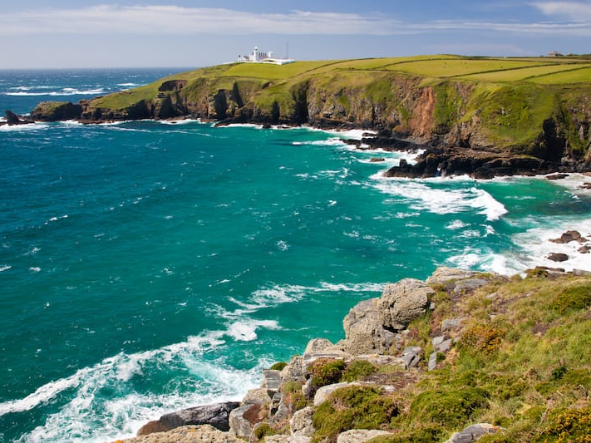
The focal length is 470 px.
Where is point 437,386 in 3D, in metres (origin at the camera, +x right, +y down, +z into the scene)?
(5.45, 6.31, 17.88)

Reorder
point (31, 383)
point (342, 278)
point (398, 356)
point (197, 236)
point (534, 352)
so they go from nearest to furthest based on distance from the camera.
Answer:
point (534, 352), point (398, 356), point (31, 383), point (342, 278), point (197, 236)

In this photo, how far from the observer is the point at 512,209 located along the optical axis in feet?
222

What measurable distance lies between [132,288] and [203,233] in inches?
631

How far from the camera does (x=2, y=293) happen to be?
44.8 m

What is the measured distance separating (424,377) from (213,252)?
37.8 meters

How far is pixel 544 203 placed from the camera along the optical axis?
228 ft

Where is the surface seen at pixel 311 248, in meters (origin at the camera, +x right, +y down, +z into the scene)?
(1.87, 3.25, 55.26)

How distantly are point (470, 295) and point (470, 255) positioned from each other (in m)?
25.0

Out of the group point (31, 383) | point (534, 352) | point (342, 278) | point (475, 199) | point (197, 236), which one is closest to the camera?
point (534, 352)

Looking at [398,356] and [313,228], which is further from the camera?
[313,228]

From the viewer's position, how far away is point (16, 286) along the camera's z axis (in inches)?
1821

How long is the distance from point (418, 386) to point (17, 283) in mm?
42927

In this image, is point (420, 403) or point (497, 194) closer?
point (420, 403)

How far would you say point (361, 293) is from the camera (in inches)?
1736

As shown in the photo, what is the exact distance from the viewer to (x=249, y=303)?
43.5 m

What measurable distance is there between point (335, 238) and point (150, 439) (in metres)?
42.6

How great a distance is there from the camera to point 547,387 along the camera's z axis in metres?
15.2

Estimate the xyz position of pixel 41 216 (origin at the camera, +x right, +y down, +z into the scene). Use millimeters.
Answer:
(-35460, -689, 65985)

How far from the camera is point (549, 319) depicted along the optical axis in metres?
21.3

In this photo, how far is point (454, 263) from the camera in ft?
162

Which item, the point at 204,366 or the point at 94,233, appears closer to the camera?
the point at 204,366

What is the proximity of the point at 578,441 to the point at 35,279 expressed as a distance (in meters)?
49.5
